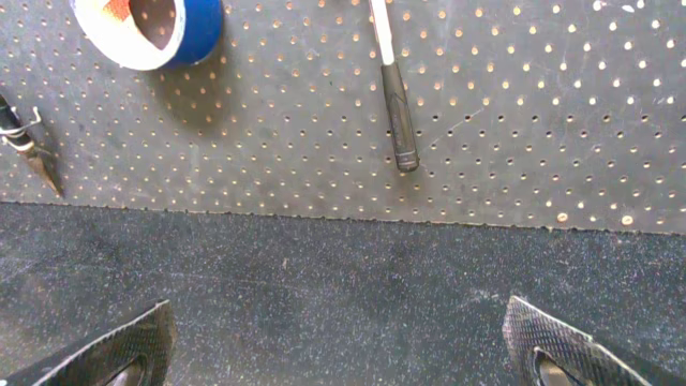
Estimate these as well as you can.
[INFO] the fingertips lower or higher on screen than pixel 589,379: Higher
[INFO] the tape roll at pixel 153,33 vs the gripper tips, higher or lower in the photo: Higher
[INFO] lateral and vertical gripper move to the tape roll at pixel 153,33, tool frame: Left: 17 centimetres; up: 5 centimetres
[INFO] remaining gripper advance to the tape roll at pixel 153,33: 25 centimetres
